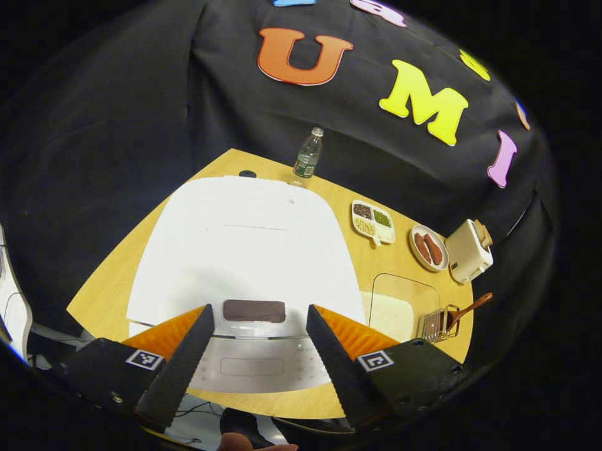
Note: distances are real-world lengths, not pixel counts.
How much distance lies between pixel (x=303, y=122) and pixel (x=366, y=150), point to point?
24.5 centimetres.

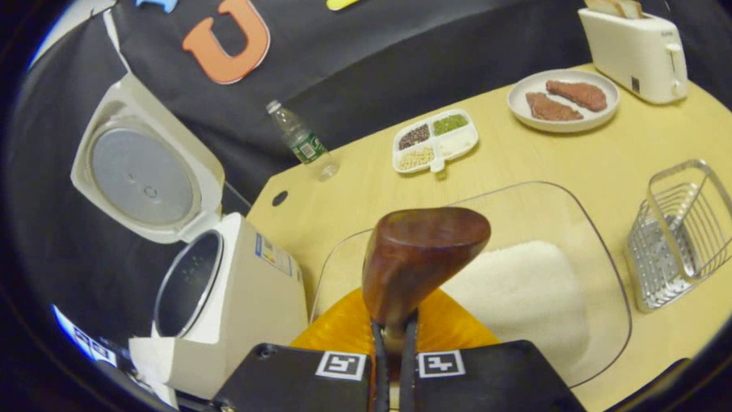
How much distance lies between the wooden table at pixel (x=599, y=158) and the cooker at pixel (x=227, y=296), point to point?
44.8 centimetres.

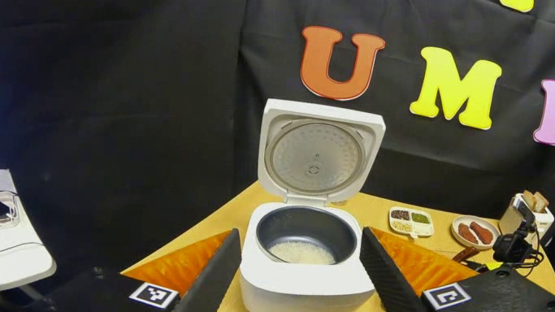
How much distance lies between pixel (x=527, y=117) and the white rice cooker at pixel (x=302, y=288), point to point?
102.7 centimetres.

